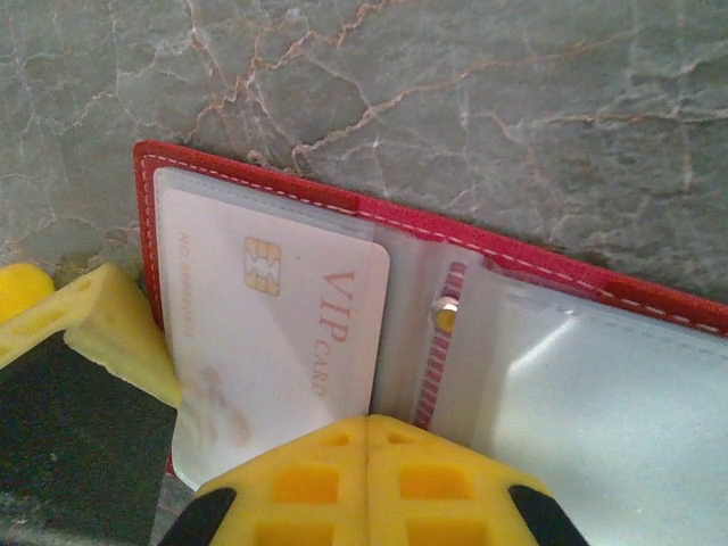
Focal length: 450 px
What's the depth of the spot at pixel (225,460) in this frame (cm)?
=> 11.6 cm
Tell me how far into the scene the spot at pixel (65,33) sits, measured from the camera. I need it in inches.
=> 4.4 in
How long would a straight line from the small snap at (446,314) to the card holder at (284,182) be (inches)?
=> 1.6 in
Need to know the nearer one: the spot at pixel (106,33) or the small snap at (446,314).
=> the small snap at (446,314)
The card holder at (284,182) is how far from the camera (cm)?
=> 8.8 cm
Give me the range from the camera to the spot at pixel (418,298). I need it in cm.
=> 8.2 cm
